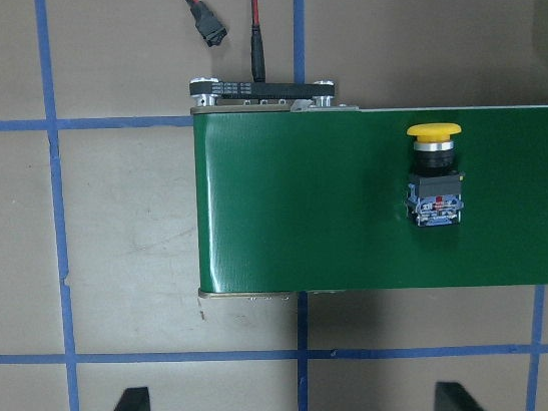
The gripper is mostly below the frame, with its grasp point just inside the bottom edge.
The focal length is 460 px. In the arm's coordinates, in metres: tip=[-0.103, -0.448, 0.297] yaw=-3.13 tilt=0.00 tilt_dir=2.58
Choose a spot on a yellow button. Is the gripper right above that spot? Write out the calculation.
Yellow button: at (428, 131)
Where the gripper would land: (268, 265)
Error right in the picture ~ 0.125 m
Error up in the picture ~ 0.107 m
Picture right, in the arm's axes = (cos(yaw), sin(yaw)) = (cos(-3.13), sin(-3.13)) = (-1.000, -0.012)
Picture up, in the arm's axes = (-sin(yaw), cos(yaw)) = (0.012, -1.000)
Move = error right * picture right + error up * picture up = 0.125 * (-1.000, -0.012) + 0.107 * (0.012, -1.000) = (-0.124, -0.108) m
New position = tip + move = (-0.103, -0.448) + (-0.124, -0.108) = (-0.227, -0.556) m
Distance to move = sqrt((-0.124)**2 + (-0.108)**2) = 0.164 m
Lined up (within 0.02 m)? 0.164 >= 0.02, so no
